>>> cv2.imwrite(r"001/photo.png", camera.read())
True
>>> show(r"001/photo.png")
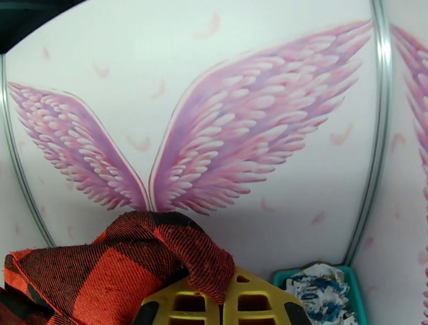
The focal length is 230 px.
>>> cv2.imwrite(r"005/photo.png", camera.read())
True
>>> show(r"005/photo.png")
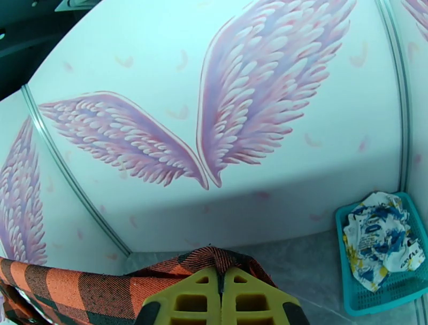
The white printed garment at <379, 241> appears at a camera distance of 474 millimeters.
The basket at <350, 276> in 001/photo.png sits 538 millimeters from the camera.
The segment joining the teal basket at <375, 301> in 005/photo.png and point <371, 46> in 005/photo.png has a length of 633 millimeters.
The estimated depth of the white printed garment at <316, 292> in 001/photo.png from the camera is 528 millimeters.
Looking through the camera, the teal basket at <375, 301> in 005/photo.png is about 378 millimeters away.
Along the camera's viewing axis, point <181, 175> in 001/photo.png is 546 millimeters out.
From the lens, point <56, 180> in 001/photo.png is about 608 millimeters away.
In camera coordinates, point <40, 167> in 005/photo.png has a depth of 684 millimeters.
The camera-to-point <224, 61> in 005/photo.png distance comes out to 482 millimeters.
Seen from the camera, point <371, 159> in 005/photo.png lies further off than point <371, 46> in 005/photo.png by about 147 millimeters.
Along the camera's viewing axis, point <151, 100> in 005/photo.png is 569 millimeters out.
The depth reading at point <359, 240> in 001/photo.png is 538 millimeters.
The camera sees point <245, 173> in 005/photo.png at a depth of 632 millimeters.
